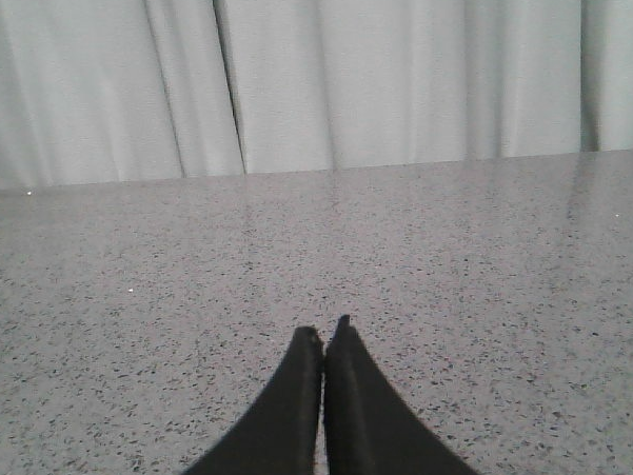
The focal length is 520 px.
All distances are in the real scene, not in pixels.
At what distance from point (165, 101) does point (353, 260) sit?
0.32 meters

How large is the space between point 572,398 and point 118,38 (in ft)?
1.74

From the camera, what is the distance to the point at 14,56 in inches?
21.87

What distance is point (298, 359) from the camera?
9.6 cm

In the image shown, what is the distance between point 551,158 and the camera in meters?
0.58

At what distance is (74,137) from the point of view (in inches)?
23.23

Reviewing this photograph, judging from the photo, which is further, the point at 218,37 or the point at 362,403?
the point at 218,37

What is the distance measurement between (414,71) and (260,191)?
20.9 centimetres

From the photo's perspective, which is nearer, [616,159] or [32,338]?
[32,338]

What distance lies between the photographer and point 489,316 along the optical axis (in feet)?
0.99

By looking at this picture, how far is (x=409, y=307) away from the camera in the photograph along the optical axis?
0.32 m

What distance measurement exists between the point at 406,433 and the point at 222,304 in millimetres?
271

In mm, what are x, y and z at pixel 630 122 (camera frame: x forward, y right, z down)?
(587, 358, -131)

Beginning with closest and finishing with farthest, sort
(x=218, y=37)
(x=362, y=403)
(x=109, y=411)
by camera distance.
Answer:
(x=362, y=403) → (x=109, y=411) → (x=218, y=37)

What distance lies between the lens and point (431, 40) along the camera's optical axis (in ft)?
1.77

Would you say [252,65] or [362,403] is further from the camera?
[252,65]

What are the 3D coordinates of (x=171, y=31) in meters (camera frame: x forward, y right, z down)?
(0.548, -0.154, -0.219)

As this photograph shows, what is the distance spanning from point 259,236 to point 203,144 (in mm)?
209

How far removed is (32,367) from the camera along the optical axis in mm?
291

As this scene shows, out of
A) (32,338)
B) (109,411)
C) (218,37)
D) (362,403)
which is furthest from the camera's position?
(218,37)

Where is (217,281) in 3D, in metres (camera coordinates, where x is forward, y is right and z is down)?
(0.365, -0.069, 0.031)

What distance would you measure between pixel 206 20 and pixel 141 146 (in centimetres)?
15.9

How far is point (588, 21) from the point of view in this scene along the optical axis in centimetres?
56.8
